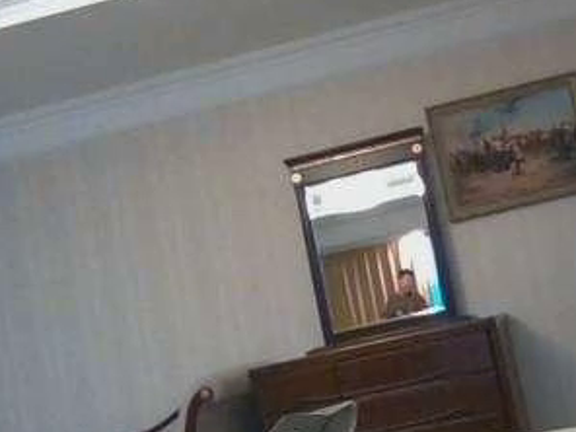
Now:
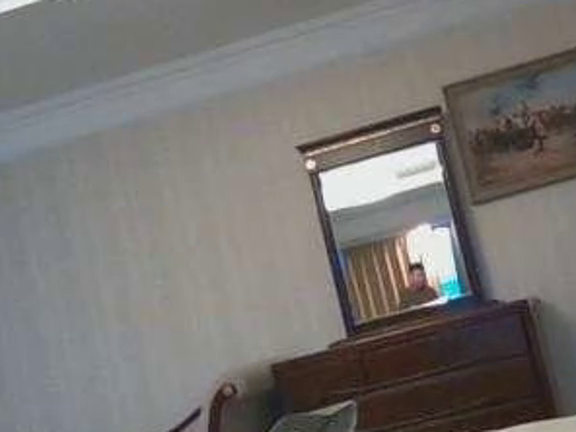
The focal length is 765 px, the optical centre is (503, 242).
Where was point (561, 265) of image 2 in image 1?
[532, 284]
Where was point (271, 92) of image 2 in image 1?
[261, 106]
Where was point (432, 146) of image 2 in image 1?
[413, 166]
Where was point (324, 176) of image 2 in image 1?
[308, 190]
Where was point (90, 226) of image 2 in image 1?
[83, 229]
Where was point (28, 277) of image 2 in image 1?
[22, 275]
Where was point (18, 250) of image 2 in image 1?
[13, 248]
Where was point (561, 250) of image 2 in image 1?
[533, 269]
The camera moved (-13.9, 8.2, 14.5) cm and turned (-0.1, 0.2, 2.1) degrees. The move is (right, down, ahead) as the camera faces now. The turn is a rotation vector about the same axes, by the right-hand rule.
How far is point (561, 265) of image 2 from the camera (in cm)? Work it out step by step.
Match in image 1: (532, 284)
Lens distortion: small
Corrected for the turn = (532, 284) rotated by (0.1, -0.2, -2.1) degrees = (531, 282)
Shift in x = 531 - 561 = -30 px
Pixels from centre = 531 - 503 = 28 px
Depth = (focal length × move right - pixels from centre × move ahead) / shift = (765 × (-13.9) - 28 × 14.5) / (-30) = (-10633.5 - 406) / (-30) = -11039.5 / (-30) = 368.0 cm
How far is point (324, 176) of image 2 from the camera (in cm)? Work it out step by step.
Match in image 1: (308, 190)
Lens distortion: small
Corrected for the turn = (308, 190) rotated by (0.1, -0.2, -2.1) degrees = (303, 196)
Shift in x = 303 - 324 = -21 px
Pixels from centre = 303 - 503 = -200 px
Depth = (focal length × move right - pixels from centre × move ahead) / shift = (765 × (-13.9) - (-200) × 14.5) / (-21) = (-10633.5 - (-2900)) / (-21) = -7733.5 / (-21) = 368.3 cm
